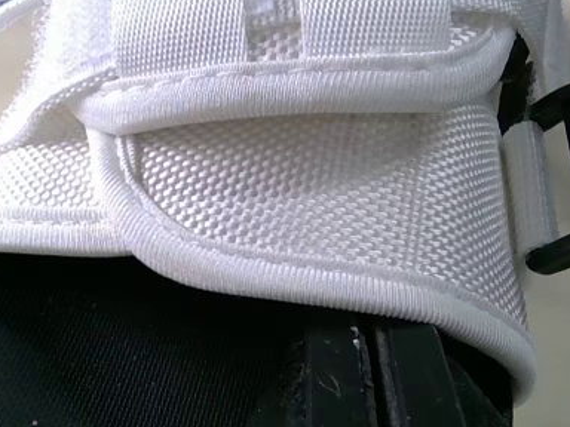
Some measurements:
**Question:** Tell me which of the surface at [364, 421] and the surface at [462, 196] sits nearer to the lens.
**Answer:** The surface at [364, 421].

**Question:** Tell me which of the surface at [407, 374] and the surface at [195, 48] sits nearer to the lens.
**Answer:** The surface at [407, 374].

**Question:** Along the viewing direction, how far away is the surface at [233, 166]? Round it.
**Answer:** 0.09 meters.

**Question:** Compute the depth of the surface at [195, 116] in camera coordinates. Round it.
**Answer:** 0.09 meters.

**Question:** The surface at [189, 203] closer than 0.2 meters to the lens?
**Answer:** Yes.

